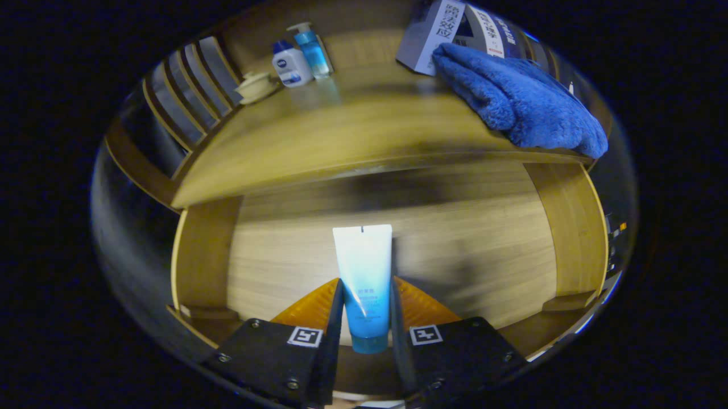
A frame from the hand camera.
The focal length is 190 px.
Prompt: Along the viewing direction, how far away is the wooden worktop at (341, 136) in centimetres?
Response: 12.2

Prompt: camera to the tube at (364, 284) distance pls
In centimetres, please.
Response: 12.2

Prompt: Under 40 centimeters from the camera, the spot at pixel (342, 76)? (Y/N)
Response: Y.

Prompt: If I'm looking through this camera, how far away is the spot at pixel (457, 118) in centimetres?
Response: 11.6

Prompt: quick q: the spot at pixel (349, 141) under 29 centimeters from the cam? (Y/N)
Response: Y.

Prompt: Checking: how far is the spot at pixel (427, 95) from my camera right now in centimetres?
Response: 14.3

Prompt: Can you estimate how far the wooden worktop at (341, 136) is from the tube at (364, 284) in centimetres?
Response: 12.1

